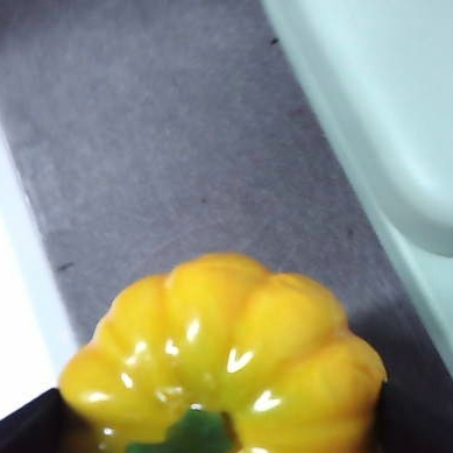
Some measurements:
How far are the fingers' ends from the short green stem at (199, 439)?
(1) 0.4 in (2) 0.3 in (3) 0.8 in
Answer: (3)
